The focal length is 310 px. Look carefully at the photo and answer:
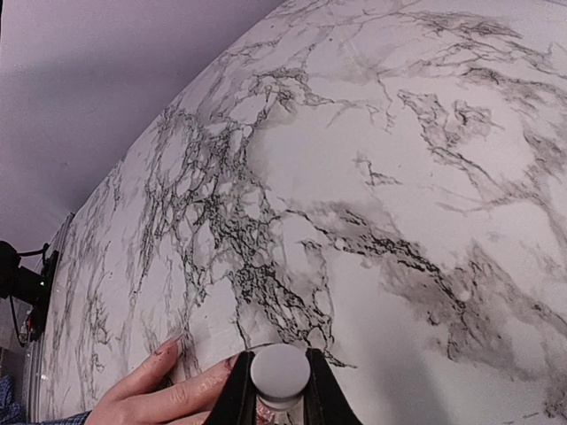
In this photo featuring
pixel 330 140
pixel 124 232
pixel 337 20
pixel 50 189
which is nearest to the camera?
pixel 330 140

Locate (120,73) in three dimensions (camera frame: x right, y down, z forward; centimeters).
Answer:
(-29.0, -25.7, 48.2)

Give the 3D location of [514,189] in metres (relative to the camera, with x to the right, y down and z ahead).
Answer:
(0.104, -0.009, 0.105)

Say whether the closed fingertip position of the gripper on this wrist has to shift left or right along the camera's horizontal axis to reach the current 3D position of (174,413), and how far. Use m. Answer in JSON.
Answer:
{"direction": "left", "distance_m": 0.053}

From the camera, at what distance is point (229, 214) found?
217 mm

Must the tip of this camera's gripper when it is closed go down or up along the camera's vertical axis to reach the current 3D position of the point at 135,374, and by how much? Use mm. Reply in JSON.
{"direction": "down", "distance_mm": 51}

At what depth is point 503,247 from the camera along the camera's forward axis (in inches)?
3.88

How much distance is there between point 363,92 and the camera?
0.20 metres

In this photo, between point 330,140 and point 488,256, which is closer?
point 488,256

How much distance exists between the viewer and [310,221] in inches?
6.63

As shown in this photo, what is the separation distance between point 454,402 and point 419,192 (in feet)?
0.31

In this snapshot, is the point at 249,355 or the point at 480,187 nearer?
the point at 249,355

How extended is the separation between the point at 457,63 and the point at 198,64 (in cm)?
48.1

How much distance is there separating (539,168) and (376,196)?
0.08 meters

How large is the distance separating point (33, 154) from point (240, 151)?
0.56m

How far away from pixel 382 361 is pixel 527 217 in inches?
3.34

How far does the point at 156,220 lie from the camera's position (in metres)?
0.29

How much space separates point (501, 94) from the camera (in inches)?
5.07

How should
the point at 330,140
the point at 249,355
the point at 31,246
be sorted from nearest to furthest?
the point at 249,355
the point at 330,140
the point at 31,246

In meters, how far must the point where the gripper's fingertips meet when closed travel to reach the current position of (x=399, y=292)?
0.06

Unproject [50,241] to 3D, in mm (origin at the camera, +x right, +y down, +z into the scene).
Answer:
(-595, 81, 654)

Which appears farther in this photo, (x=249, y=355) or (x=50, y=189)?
(x=50, y=189)

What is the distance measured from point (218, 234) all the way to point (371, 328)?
129 millimetres

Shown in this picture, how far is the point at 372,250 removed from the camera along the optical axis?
0.447 ft

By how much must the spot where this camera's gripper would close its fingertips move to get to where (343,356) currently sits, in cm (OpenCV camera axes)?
(2.7, 1.0, 2.4)

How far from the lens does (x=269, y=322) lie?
0.15m

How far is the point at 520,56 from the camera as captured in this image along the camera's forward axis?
0.13 meters
